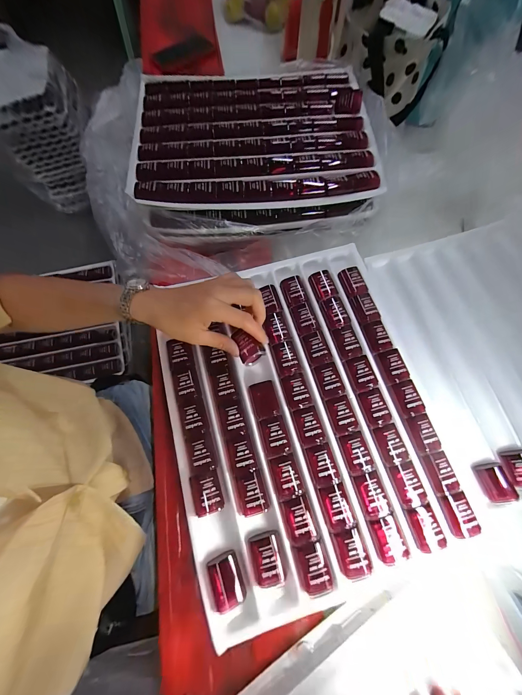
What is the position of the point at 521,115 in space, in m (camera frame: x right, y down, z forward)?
(0.399, -0.357, 0.411)

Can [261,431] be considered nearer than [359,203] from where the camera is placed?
Yes

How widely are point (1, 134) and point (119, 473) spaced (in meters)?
1.601

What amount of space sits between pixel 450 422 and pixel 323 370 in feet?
0.799

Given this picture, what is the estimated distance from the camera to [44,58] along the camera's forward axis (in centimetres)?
115.7

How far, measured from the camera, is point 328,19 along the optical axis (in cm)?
47.8

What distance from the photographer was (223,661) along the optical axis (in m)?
0.309

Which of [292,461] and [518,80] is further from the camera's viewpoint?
[518,80]

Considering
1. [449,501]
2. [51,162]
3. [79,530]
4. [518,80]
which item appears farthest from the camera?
[51,162]

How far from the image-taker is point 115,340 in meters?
0.660

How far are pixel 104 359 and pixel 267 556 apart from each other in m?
0.565

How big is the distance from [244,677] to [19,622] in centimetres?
25.5

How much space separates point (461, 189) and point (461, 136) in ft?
0.282

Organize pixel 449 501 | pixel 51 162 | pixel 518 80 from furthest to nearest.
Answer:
1. pixel 51 162
2. pixel 518 80
3. pixel 449 501

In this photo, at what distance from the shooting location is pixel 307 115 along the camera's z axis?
45.6cm

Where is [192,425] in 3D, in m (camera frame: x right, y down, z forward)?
(-0.078, 0.090, 0.307)

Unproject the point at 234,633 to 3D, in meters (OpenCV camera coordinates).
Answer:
(-0.025, 0.270, 0.252)

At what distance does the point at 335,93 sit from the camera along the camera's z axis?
19.01 inches

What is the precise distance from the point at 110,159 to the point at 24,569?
1.981 feet

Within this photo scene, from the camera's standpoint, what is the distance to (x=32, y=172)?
1.280 meters

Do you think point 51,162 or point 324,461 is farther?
point 51,162

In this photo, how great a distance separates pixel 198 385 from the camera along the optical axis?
0.323m

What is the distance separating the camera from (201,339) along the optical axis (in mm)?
298
